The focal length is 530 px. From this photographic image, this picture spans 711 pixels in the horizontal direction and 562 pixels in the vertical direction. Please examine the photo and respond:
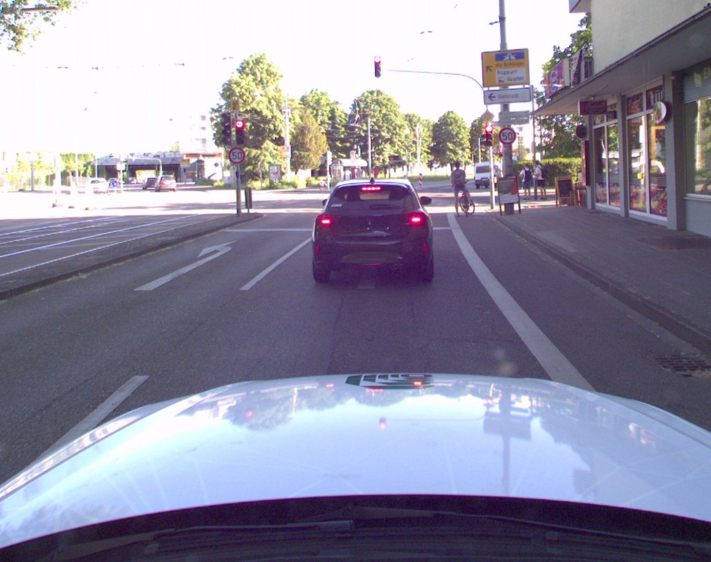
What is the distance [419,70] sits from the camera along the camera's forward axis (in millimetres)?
19515

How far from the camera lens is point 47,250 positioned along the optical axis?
11567mm

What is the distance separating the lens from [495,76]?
16.3 m

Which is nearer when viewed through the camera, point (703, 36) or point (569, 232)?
point (703, 36)

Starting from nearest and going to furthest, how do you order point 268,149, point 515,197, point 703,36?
point 703,36 → point 515,197 → point 268,149

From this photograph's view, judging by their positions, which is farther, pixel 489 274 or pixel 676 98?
pixel 676 98

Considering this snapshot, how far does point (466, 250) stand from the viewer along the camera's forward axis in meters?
10.2

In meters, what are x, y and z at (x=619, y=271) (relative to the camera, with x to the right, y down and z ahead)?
(3.56, -0.14, 7.05)

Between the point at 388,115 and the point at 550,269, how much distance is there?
67.5 metres

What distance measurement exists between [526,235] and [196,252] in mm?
6865

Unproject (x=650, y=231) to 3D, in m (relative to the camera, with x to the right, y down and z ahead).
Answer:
(5.84, -0.96, 10.20)

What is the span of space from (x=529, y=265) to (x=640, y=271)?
181 centimetres

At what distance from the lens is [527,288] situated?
688cm

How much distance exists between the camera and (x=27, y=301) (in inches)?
273

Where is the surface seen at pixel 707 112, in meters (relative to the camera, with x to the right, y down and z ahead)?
(7.01, -3.25, 9.72)

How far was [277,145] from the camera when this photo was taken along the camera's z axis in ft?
198

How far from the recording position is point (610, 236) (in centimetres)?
995

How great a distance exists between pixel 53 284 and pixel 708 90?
11024 mm

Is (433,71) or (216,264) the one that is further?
(433,71)

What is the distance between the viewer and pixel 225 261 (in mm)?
9573

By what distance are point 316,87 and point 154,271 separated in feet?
233

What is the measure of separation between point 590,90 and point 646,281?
25.0 ft

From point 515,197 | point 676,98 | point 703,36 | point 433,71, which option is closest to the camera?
point 703,36
